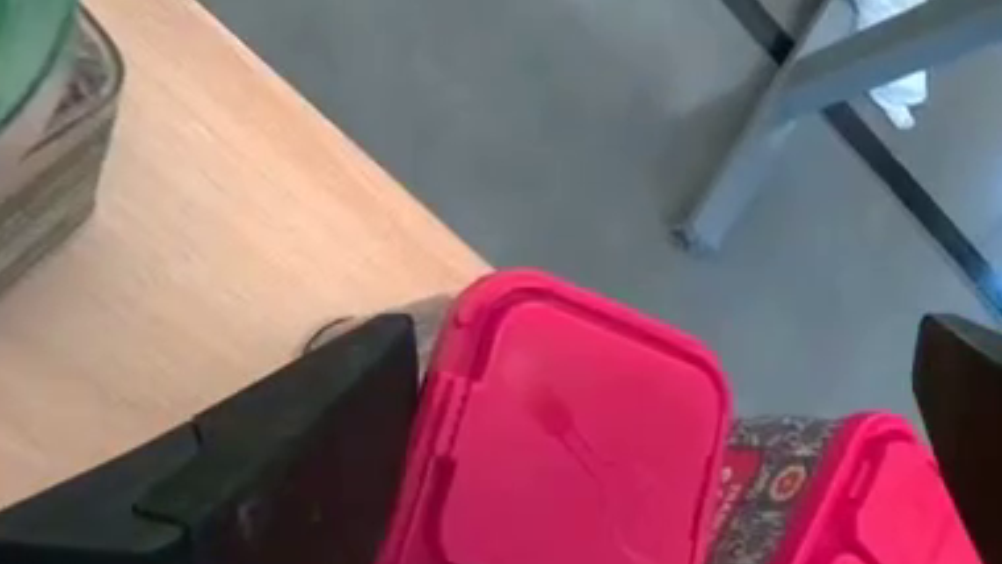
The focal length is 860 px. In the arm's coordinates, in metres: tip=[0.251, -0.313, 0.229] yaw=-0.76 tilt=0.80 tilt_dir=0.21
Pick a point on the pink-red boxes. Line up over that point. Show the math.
Pink-red boxes: pixel (547, 478)
Going straight down, the gripper lands at: (635, 357)
Error right in the image: about -0.012 m
Error up in the image: about -0.015 m
Image right, in the arm's axes = (cos(yaw), sin(yaw)) = (cos(-0.76), sin(-0.76)) = (0.725, -0.689)
Image up, in the arm's axes = (-sin(yaw), cos(yaw)) = (0.689, 0.725)
Move = error right * image right + error up * image up = -0.012 * (0.725, -0.689) + (-0.015) * (0.689, 0.725) = (-0.019, -0.003) m
Target = tip + move = (0.251, -0.313) + (-0.019, -0.003) = (0.232, -0.316) m
Length of the move = sqrt((-0.019)^2 + (-0.003)^2) = 0.019 m
Lined up already (within 0.02 m)? 0.019 < 0.02, so yes
